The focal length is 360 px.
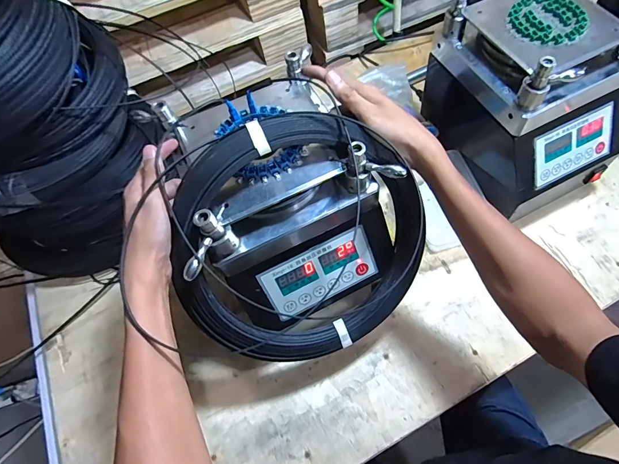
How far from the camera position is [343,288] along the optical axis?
50.6 centimetres

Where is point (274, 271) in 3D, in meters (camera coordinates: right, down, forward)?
(-0.043, 0.051, 0.473)

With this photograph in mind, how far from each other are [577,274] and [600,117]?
0.857 feet

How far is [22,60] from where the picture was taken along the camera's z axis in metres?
0.48

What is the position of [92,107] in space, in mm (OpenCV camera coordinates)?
(-303, -176, 551)

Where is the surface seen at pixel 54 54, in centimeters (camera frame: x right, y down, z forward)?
(-32.1, -22.6, 50.2)

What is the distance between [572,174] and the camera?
0.55 meters

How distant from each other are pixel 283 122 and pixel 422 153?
153 mm

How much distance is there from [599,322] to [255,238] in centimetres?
36.8

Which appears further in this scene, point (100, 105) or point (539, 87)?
point (100, 105)

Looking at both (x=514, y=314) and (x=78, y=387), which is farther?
(x=78, y=387)

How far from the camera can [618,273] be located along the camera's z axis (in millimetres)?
571

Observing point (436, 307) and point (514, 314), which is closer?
point (514, 314)

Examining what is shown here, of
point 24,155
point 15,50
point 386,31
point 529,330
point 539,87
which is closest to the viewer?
point 529,330

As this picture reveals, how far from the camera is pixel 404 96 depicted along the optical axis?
27.02 inches

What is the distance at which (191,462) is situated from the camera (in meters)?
0.32

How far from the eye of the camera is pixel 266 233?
0.43m

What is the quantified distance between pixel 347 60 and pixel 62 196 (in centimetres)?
69.9

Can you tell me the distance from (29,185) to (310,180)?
0.40 metres

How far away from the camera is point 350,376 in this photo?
56.7cm

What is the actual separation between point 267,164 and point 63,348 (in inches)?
20.00

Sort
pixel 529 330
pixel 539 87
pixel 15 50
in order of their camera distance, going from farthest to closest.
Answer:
pixel 15 50 > pixel 539 87 > pixel 529 330

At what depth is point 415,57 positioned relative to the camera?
34.14 inches
